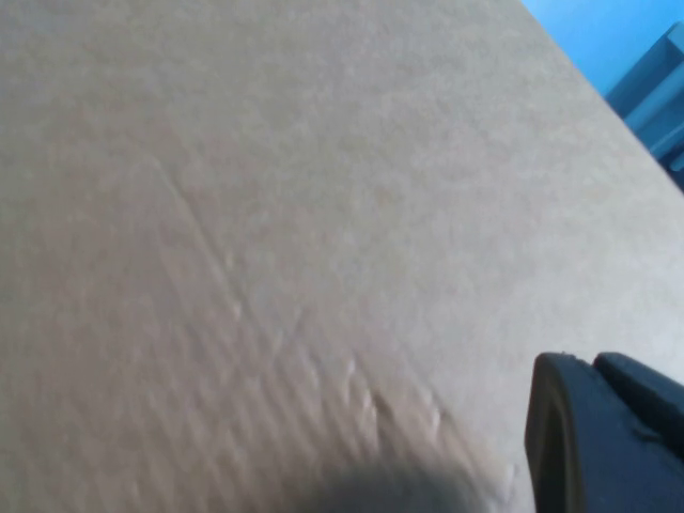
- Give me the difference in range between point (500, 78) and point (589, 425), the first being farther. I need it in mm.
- 118 millimetres
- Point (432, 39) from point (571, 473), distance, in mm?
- 159 millimetres
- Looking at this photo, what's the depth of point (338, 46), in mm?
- 185 millimetres
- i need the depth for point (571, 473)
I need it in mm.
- 78 millimetres
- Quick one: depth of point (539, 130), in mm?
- 198 millimetres
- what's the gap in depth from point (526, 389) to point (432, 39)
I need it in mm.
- 63 millimetres
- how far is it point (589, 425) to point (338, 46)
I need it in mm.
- 132 millimetres
